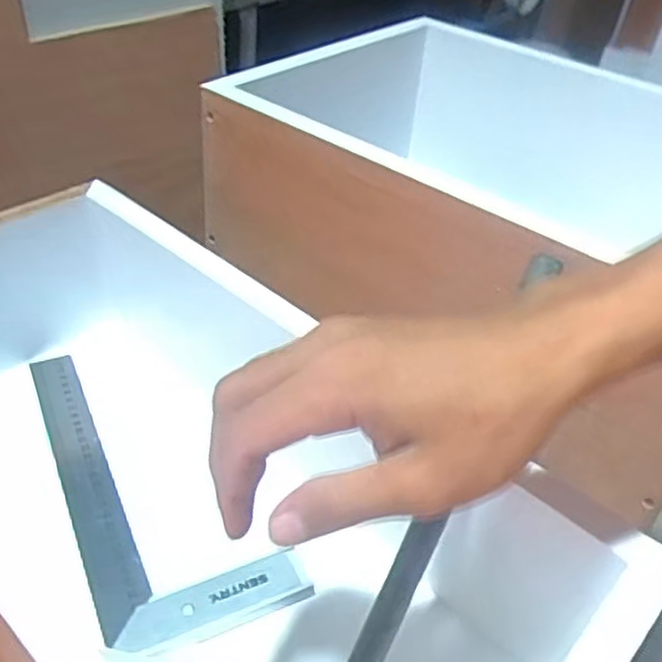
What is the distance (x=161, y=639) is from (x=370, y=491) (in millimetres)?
254

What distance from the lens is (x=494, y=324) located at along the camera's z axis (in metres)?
0.28

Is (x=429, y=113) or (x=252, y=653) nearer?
(x=252, y=653)

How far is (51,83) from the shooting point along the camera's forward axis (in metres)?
1.20

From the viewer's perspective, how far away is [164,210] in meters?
1.48

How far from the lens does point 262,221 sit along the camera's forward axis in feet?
2.25

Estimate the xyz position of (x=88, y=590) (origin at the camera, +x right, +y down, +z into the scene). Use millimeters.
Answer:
(-164, 175, 480)

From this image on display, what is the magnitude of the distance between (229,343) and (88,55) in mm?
773

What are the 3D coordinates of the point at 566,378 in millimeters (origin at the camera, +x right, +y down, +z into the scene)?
(85, 17, 258)

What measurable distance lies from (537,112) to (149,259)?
48.9 centimetres

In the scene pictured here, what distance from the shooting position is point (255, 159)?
65.9cm

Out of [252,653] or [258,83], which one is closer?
[252,653]

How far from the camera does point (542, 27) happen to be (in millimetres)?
2517

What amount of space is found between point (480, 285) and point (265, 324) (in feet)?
1.05

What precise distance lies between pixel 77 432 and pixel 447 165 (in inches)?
21.10

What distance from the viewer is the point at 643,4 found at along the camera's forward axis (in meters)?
2.14

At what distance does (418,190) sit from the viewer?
52.8 cm

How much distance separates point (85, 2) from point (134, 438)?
890 mm

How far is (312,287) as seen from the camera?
67.0 cm

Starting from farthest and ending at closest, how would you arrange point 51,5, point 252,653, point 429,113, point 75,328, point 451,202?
point 51,5 → point 429,113 → point 75,328 → point 451,202 → point 252,653

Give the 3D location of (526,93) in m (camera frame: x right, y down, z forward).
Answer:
(0.228, -0.278, 0.828)

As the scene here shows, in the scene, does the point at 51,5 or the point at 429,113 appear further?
the point at 51,5

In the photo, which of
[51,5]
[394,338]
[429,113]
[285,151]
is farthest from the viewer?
[51,5]
